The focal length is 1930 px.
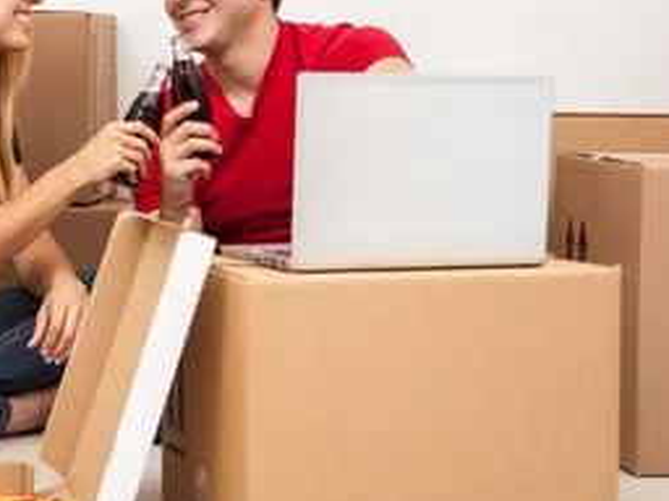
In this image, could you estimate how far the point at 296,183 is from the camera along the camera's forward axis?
84.9 inches

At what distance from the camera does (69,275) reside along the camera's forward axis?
2826 millimetres

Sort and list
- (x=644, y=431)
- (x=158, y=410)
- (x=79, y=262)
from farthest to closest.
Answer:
(x=79, y=262), (x=644, y=431), (x=158, y=410)

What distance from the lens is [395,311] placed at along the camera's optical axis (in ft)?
7.17

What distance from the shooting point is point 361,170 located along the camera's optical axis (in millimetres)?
2172

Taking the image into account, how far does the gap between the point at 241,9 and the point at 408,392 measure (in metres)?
0.82

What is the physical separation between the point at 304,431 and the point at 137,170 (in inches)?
19.5

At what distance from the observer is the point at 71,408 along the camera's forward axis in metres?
2.39

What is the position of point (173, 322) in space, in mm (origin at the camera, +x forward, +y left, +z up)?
(2136, 178, -80)

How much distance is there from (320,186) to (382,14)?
1.38 meters

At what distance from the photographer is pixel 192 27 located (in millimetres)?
2793

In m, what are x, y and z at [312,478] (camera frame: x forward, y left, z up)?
(2.17, 0.03, -0.25)

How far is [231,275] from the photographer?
2.17 m

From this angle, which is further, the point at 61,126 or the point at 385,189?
the point at 61,126

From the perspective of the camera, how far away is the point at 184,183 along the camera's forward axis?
98.1 inches

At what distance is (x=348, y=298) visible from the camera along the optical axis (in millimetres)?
2169

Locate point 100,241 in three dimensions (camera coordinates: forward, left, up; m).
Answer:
(3.19, 0.39, 0.01)

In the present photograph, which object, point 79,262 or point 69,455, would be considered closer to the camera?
point 69,455

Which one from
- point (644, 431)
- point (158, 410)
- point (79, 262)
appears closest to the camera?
point (158, 410)

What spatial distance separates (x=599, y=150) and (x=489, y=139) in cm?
106

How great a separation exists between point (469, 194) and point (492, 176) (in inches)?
1.4

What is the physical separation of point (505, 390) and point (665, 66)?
53.6 inches

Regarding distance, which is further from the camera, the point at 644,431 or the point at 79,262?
the point at 79,262
